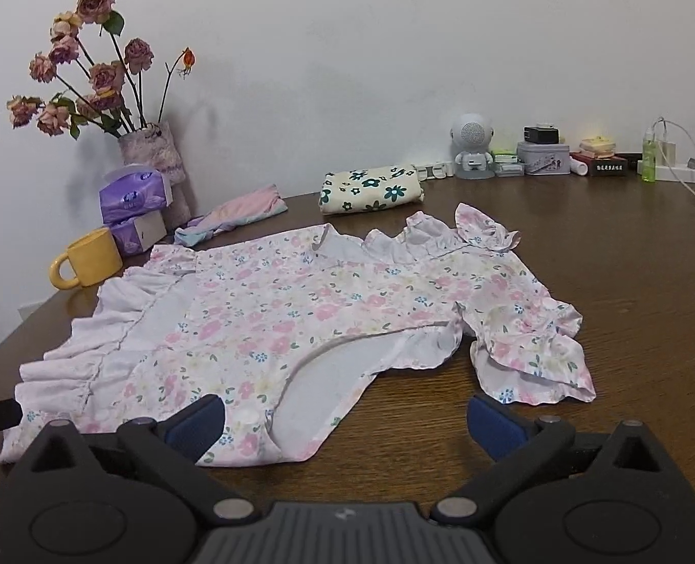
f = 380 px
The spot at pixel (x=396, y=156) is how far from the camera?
Approx. 79.5cm
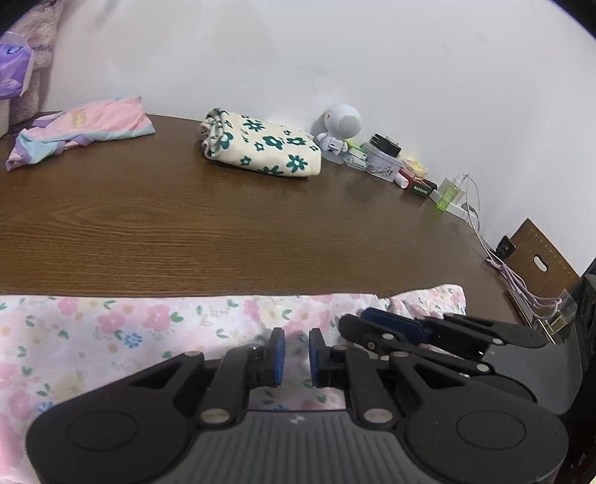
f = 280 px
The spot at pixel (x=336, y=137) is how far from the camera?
Approx. 57.0cm
